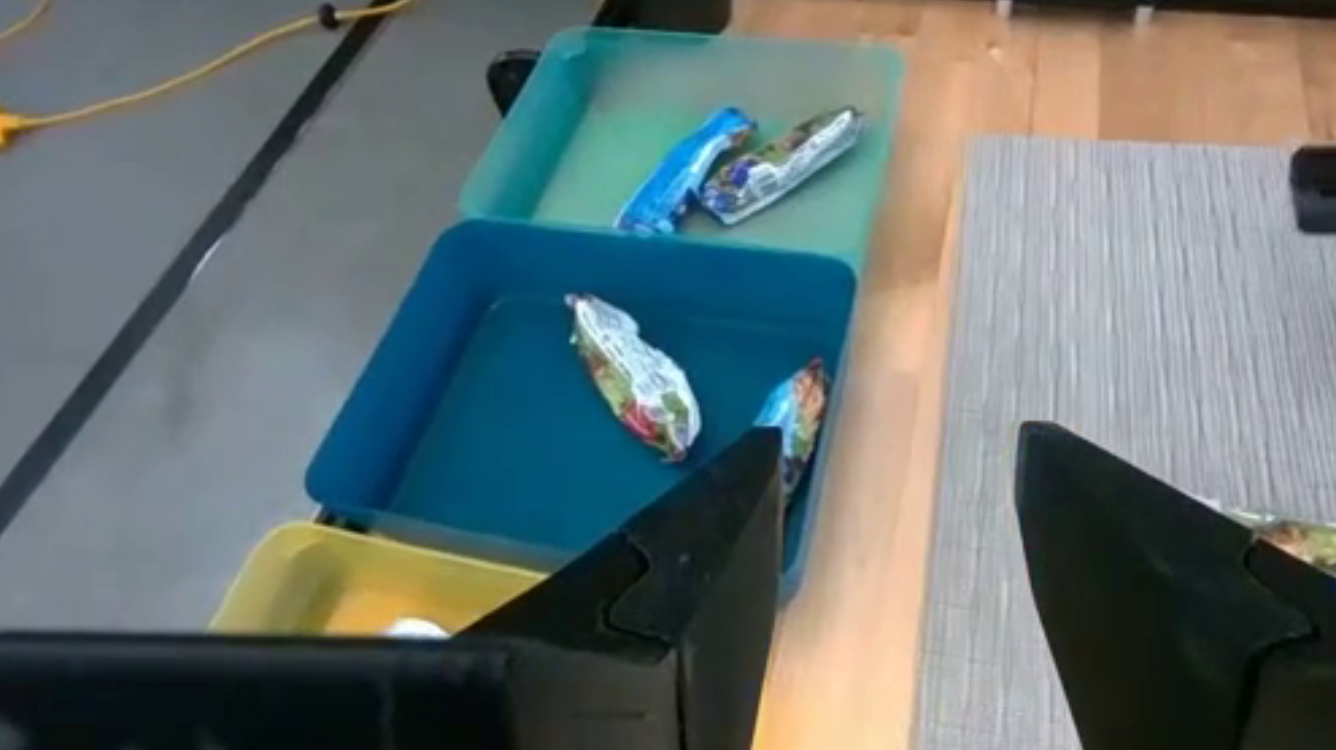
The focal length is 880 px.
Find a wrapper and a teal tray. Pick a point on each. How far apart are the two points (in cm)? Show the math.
Wrapper: at (638, 379), depth ≈ 49.6 cm
Teal tray: at (627, 87), depth ≈ 66.3 cm
Gap across the image ≈ 21.1 cm
Depth gap = 66.3 - 49.6 = 16.7 cm
Distance = √(gap across the image² + depth gap²) = √(21.1² + 16.7²) = 26.9 cm
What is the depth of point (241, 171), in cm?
201.0
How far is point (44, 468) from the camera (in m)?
1.572
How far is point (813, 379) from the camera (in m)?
0.485
